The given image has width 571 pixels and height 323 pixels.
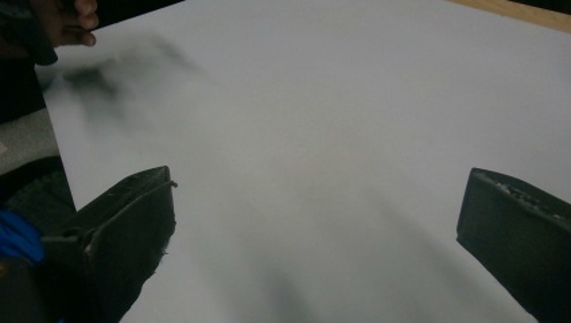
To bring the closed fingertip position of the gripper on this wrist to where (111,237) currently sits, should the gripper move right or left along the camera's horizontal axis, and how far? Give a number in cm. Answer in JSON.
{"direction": "left", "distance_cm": 4.4}

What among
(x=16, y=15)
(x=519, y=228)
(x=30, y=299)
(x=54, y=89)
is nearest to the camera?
(x=30, y=299)

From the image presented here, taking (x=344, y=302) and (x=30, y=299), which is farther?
(x=344, y=302)

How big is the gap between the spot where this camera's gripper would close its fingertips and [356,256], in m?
0.098

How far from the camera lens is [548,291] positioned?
6.3 centimetres

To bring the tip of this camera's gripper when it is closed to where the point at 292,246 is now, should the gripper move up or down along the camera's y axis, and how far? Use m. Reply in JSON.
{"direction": "down", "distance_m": 0.050}

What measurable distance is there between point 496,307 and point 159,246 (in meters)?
0.180

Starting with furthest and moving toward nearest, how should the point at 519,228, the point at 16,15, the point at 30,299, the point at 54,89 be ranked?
1. the point at 54,89
2. the point at 16,15
3. the point at 519,228
4. the point at 30,299

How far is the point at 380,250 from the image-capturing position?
18.6 cm

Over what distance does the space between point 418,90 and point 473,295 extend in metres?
0.190

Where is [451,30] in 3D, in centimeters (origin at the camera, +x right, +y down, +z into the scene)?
(20.2, -15.9, 35.2)

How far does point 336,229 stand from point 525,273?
5.31 inches

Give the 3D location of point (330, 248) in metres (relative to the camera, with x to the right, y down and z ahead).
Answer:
(0.030, 0.057, 0.191)

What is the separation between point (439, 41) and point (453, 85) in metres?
0.088

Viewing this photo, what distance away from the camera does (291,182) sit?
9.01 inches

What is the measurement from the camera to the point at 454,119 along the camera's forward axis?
0.256 m

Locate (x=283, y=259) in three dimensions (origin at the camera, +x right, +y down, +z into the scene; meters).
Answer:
(-0.001, 0.063, 0.189)

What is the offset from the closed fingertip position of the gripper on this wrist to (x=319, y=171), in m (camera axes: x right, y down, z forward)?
(0.019, 0.002, 0.120)

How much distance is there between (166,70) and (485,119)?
1.119 ft

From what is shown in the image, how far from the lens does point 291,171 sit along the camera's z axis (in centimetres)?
23.5

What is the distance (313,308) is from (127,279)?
131mm

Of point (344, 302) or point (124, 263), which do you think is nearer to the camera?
point (124, 263)

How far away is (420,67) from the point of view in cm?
30.9

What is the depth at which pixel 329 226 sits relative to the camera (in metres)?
0.201

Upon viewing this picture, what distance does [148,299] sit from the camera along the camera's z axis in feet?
0.591

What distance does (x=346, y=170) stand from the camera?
231 millimetres

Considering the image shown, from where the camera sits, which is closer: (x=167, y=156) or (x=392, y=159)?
(x=392, y=159)
